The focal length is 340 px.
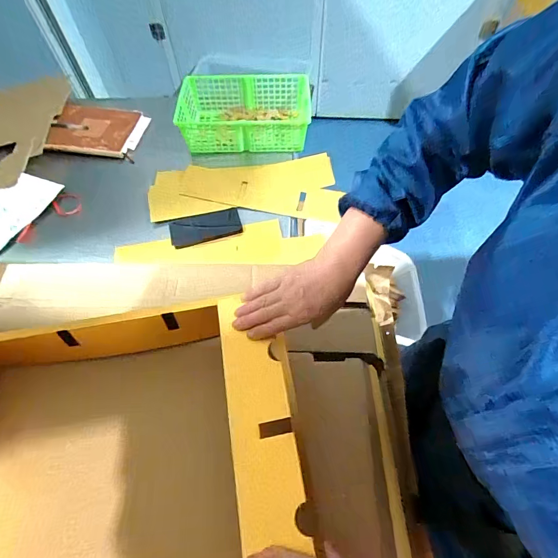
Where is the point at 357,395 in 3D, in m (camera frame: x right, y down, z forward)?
(0.132, 0.196, 0.580)

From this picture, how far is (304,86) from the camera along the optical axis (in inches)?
36.94

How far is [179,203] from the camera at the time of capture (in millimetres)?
797

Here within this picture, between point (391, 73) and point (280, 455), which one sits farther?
point (391, 73)

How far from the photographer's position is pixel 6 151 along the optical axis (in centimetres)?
89.4

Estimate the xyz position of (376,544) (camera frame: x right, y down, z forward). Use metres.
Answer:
(0.130, 0.356, 0.460)

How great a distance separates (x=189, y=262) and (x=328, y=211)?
1.078ft

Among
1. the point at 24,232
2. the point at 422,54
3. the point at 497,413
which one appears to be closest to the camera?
the point at 497,413

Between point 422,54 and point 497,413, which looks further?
point 422,54

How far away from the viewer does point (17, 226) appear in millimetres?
788

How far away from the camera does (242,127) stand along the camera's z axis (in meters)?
0.835

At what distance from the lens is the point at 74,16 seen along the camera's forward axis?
5.497ft

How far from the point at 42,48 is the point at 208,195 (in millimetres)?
1658

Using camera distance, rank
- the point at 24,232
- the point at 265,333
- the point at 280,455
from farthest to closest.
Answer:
1. the point at 24,232
2. the point at 265,333
3. the point at 280,455

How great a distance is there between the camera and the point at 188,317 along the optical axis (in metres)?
0.497

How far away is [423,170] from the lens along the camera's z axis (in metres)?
0.365

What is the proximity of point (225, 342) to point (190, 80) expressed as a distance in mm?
740

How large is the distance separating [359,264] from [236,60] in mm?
1740

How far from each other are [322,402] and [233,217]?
45.1 centimetres

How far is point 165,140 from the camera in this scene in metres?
0.896

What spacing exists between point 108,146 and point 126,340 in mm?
633

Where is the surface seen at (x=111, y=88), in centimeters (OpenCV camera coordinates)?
(-96.3, -109.3, 197.8)

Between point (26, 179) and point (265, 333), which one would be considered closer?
point (265, 333)
